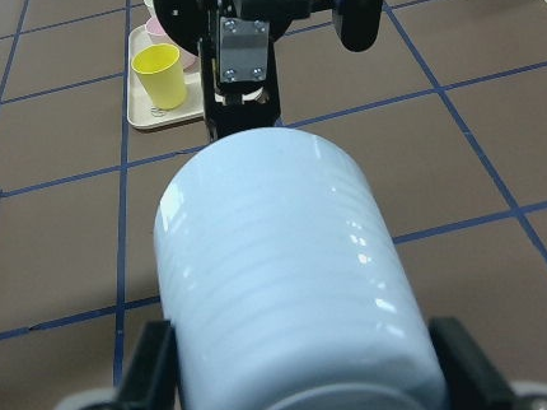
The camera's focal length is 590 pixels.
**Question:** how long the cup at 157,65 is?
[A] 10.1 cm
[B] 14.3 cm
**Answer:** [A] 10.1 cm

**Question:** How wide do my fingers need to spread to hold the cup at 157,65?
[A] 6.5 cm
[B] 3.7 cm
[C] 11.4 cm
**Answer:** [A] 6.5 cm

